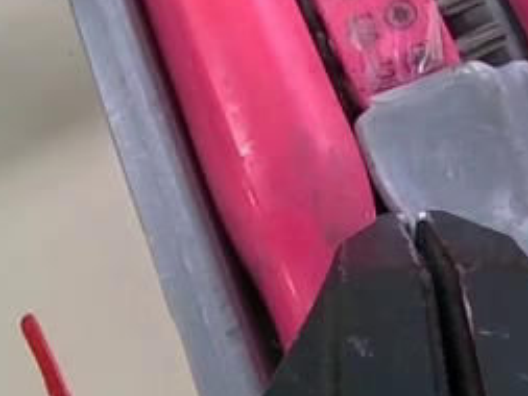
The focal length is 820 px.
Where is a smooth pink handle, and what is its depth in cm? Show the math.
Position in the image: (280, 157)
Opposite edges: (186, 121), (322, 67)
Apparent size = sqrt((322 - 186)**2 + (121 - 67)**2) = 146 px
Physical size ~ 2.1 cm
Distance from the camera = focal length * physical size / apparent size = 820 * 2.1 / 146 = 11.8 cm
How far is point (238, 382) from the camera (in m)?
0.11
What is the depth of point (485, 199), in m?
0.11
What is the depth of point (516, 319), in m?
0.07
